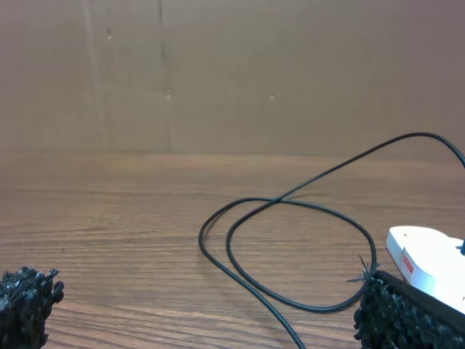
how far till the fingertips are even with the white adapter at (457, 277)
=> 134 mm.
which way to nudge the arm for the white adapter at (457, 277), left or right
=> Right.
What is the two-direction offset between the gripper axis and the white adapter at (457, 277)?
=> 205 mm to the right; 122 mm down.
